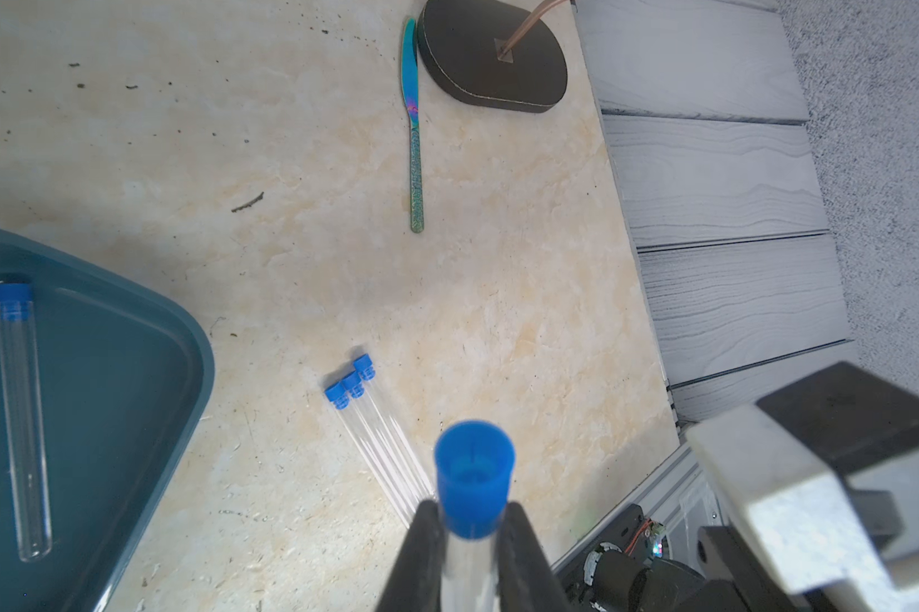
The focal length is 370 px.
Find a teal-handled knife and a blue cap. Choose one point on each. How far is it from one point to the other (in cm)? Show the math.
Teal-handled knife: at (410, 96), depth ≈ 40.4 cm
Blue cap: at (473, 446), depth ≈ 7.7 cm
Gap across the image ≈ 24.1 cm
Depth gap = 40.4 − 7.7 = 32.7 cm
Straight-line distance = √(gap across the image² + depth gap²) = √(24.1² + 32.7²) = 40.6 cm
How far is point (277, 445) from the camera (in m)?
0.305
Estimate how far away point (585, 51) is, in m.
0.605
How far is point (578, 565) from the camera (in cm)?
44.7
